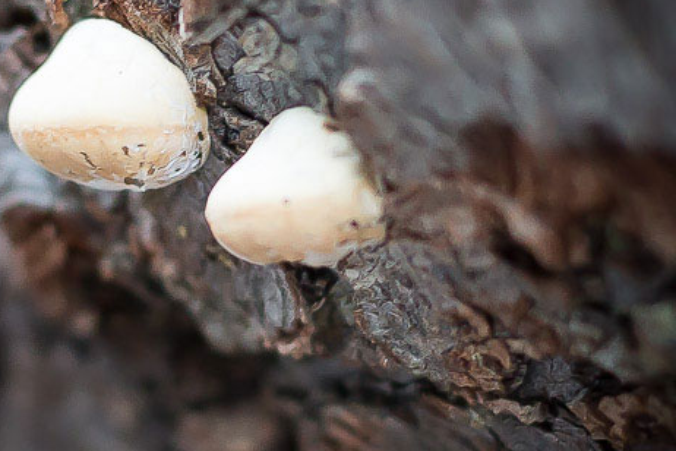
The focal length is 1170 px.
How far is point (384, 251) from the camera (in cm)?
15.2
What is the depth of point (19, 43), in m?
0.188
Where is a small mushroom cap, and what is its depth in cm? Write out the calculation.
Position in the image: (110, 112)
Endpoints: (24, 82), (208, 145)
Span in the image = √((208 - 24)² + (145 - 82)²) = 194 px
Physical span ≈ 2.5 cm
Depth = focal length × physical span / span in the image = 1170 × 2.5 / 194 = 15.1 cm
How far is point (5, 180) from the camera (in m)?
0.197
